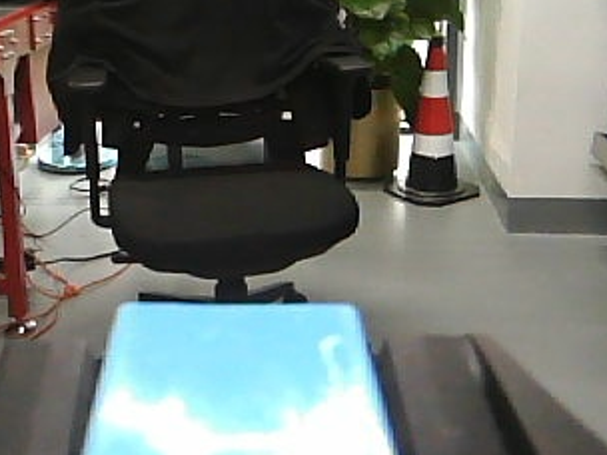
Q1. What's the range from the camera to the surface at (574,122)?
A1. roughly 2.702m

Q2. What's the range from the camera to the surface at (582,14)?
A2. roughly 2.606m

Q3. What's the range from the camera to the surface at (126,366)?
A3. roughly 0.096m

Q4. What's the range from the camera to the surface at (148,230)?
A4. roughly 1.871m

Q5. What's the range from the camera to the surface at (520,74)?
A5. roughly 2.675m

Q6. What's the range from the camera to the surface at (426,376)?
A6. roughly 0.098m

